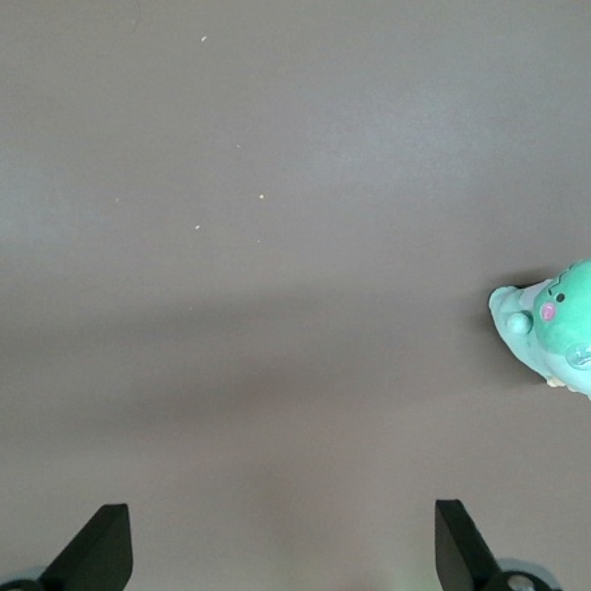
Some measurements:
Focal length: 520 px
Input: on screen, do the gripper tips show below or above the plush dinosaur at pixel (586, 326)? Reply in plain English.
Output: In the 2D image, the gripper tips are below the plush dinosaur at pixel (586, 326).
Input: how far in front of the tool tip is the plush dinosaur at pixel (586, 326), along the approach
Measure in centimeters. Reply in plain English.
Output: Looking down the gripper's axis, the fingertips are behind the plush dinosaur at pixel (586, 326) by 28.2 cm.
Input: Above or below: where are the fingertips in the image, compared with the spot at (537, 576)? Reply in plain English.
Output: In the image, the fingertips are above the spot at (537, 576).
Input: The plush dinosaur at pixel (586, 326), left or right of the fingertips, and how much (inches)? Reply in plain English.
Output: The side-to-side move that centers the gripper on the plush dinosaur at pixel (586, 326) is 9.6 in right.
